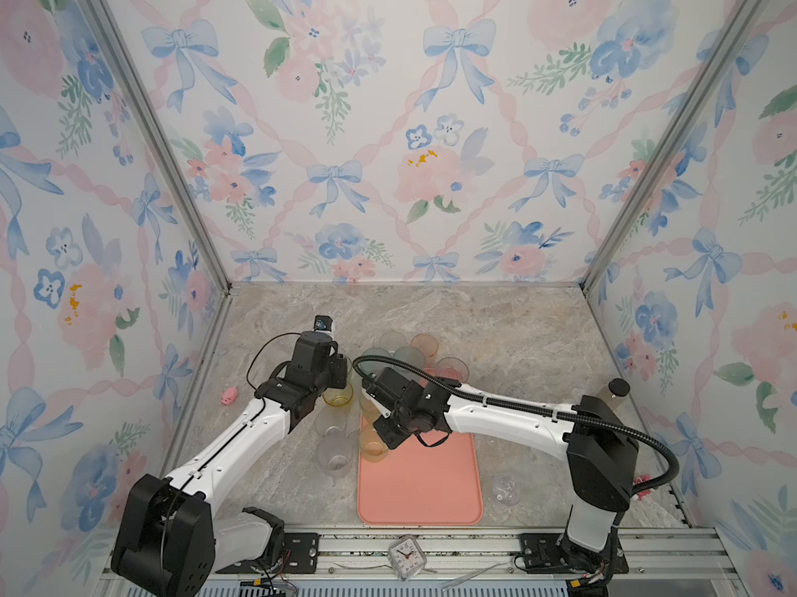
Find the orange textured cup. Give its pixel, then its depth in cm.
(425, 343), 103.7 cm
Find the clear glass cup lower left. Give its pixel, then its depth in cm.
(335, 453), 88.6 cm
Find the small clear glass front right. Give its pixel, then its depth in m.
(506, 491), 0.822 m
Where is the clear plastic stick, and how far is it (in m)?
(497, 565), 0.747 m
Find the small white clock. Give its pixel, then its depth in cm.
(407, 555), 73.6 cm
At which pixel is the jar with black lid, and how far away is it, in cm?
(619, 387), 89.8 cm
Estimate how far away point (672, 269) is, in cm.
92.0
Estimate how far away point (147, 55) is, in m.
0.784
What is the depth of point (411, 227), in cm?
112.9
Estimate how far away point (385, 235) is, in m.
1.150
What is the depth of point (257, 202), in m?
1.056
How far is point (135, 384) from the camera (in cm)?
82.6
